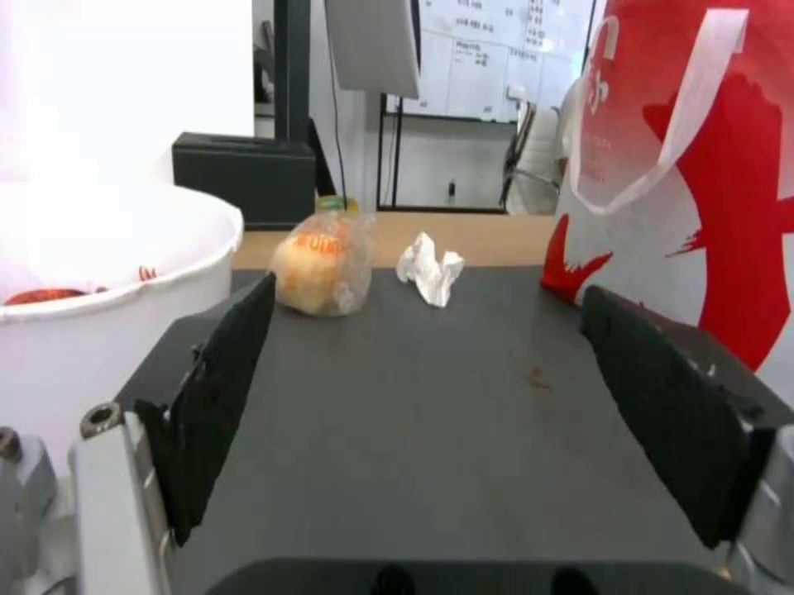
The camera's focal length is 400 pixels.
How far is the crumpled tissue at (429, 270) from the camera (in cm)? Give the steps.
Physical span ≈ 6.9 cm
Opposite edges: (403, 252), (452, 285)
Span in pixels = √((452 − 403)² + (285 − 252)²) = 59 px
Depth = focal length × physical span ÷ span in pixels = 400 × 6.9 ÷ 59 = 46.8 cm
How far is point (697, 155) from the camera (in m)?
0.33
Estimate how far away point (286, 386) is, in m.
0.32
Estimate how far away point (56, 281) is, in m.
0.34
